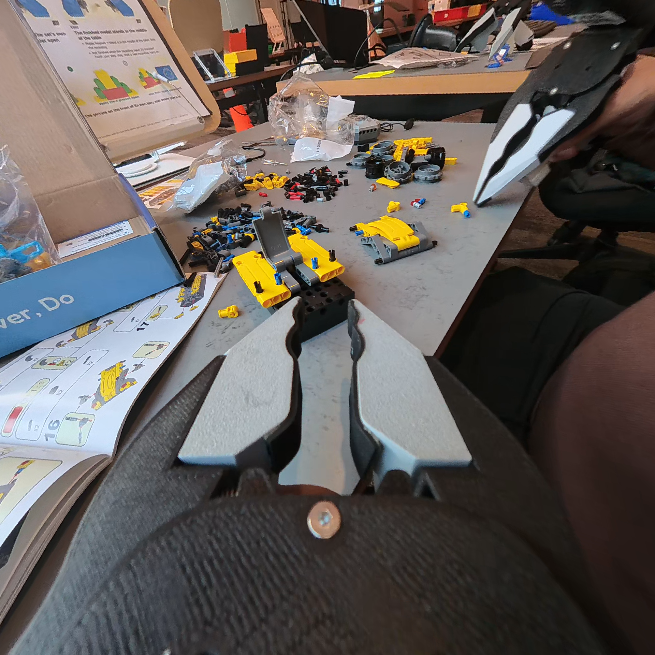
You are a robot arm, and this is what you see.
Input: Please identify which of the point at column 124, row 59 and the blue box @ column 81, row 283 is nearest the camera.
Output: The blue box @ column 81, row 283
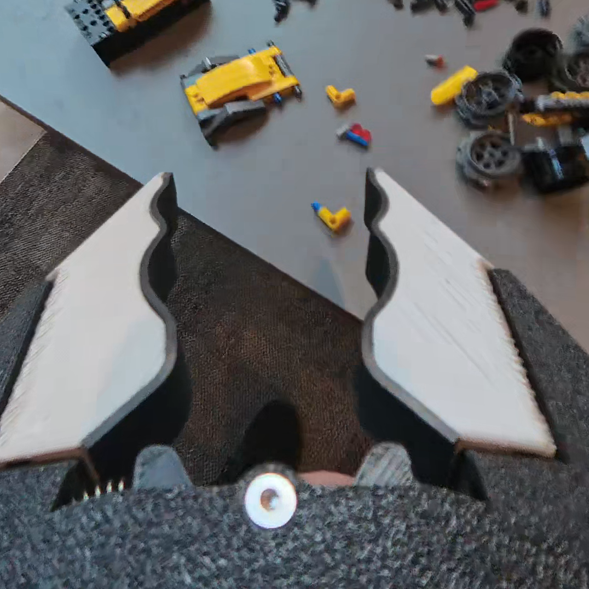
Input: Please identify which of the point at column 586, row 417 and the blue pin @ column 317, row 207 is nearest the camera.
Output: The point at column 586, row 417
